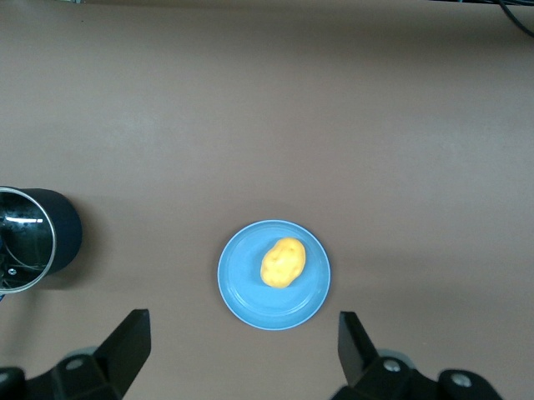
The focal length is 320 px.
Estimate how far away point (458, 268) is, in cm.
58.9
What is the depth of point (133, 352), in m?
0.13
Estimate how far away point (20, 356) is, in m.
0.61
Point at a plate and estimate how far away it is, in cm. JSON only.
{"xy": [250, 300], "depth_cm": 59.0}
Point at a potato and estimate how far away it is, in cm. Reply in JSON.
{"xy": [284, 262], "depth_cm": 54.1}
